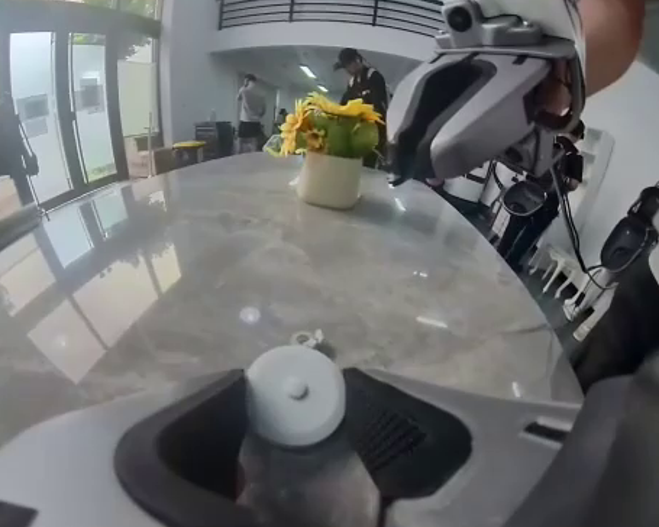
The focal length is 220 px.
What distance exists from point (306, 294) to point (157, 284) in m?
0.117

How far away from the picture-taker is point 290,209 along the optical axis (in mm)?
310

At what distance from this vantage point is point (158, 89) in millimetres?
2599

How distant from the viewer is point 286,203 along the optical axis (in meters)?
0.329

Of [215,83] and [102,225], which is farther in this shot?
[215,83]

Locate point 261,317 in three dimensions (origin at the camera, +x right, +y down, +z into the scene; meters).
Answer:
(-0.044, 0.036, 0.136)

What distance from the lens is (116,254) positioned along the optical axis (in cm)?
14.7

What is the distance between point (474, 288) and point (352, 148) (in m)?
0.248

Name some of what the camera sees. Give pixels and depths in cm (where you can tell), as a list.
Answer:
- white pot [330, 183]: 32.6 cm
- round white tape measure [294, 397]

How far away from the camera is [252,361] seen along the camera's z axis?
4.29 inches

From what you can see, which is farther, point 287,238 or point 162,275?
point 287,238

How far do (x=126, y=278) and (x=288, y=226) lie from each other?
7.17 inches

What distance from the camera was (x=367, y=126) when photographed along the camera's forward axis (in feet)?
0.963

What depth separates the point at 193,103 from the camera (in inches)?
131.13

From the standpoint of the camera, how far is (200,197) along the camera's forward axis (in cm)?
29.6

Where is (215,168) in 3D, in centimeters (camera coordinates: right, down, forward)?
(-27.7, -24.0, 47.0)

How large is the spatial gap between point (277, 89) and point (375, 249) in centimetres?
687.1

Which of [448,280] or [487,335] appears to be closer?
[487,335]
